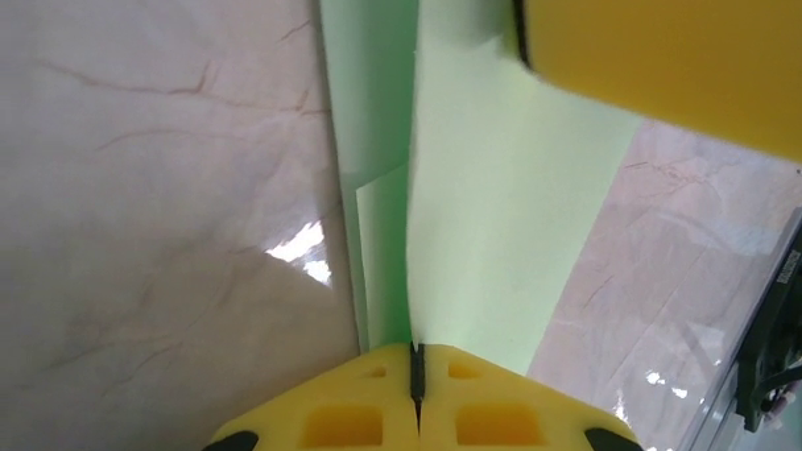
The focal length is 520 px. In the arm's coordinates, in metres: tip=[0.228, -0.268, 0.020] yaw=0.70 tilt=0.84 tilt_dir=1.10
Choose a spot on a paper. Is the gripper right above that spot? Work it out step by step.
Paper: at (515, 164)
Spot straight below the gripper: (399, 364)
Error right in the image ≈ 0.027 m
Error up in the image ≈ 0.036 m
Image right, in the arm's axes = (cos(yaw), sin(yaw)) = (cos(0.70), sin(0.70)) = (0.765, 0.644)
Image up, in the arm's axes = (-sin(yaw), cos(yaw)) = (-0.644, 0.765)
Move = error right × image right + error up × image up = 0.027 × (0.765, 0.644) + 0.036 × (-0.644, 0.765) = (-0.003, 0.045) m
Goal = tip + move = (0.228, -0.268) + (-0.003, 0.045) = (0.225, -0.223) m
Length of the move = √((-0.003)² + 0.045²) = 0.045 m
Lined up (within 0.02 m)? 0.045 ≥ 0.02, so no
